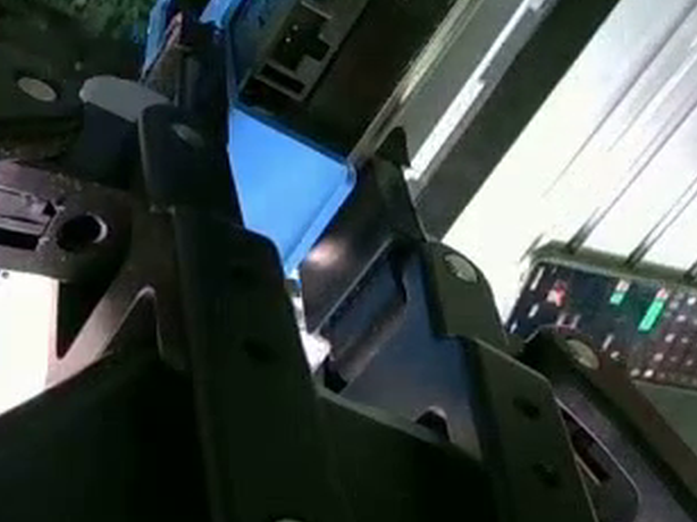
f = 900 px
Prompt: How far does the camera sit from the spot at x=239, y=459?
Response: ~7.2 cm.

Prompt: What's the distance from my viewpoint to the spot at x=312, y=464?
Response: ~7.6 cm.

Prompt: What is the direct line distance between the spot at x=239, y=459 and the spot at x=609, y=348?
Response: ~56.3 cm.

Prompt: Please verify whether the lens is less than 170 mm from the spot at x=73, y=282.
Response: Yep.

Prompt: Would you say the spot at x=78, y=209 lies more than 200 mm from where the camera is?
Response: Nope.

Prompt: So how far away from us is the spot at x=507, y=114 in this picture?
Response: ~33.6 cm.

